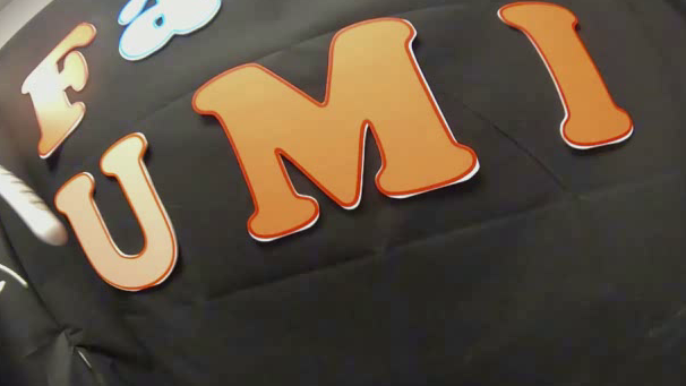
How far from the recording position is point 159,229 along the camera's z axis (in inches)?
23.56

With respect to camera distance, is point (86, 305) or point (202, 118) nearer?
point (202, 118)

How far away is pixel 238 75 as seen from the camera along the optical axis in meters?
0.57

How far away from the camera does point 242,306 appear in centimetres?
59.6

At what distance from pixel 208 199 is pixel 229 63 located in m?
0.28

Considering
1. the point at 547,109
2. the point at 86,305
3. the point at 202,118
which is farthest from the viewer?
the point at 86,305

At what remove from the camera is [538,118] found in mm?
513

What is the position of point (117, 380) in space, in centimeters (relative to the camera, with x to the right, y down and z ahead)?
(-61.1, 54.9, 71.0)

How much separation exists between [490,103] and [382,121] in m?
0.18

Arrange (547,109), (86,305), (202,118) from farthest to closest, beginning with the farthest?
1. (86,305)
2. (202,118)
3. (547,109)

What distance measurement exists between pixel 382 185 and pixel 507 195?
0.20 m

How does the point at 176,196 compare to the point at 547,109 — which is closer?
the point at 547,109

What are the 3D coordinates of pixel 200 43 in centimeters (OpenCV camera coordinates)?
(-24.1, -33.5, 59.2)

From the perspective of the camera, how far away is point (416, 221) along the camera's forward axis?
0.55m

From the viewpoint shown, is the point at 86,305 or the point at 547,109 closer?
the point at 547,109

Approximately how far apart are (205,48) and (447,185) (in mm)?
493

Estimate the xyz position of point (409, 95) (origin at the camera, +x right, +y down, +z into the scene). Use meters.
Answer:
(0.104, -0.173, 0.536)

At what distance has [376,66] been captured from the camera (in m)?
0.54

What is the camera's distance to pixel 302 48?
560 mm

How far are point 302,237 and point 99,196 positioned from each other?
43.7 cm

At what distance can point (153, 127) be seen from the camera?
0.59 m

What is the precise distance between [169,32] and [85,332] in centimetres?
84.2

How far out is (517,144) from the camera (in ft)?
1.71
